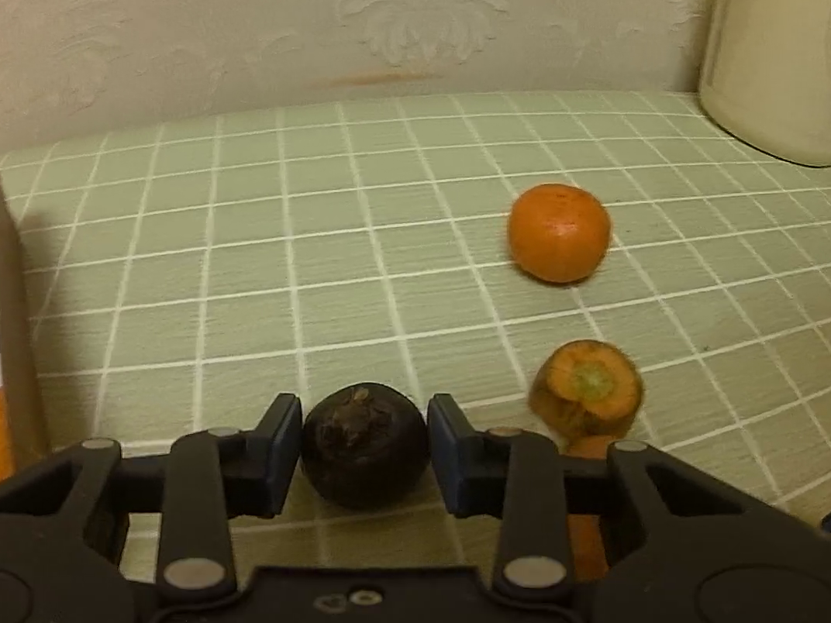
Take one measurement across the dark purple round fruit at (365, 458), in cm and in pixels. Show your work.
Actual span ≈ 3.4 cm
Opposite edges: (365, 383), (365, 511)
Span in pixels = 511 − 383 = 128 px
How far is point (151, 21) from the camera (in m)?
0.334
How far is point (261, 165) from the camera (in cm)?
30.9
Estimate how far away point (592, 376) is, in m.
0.168
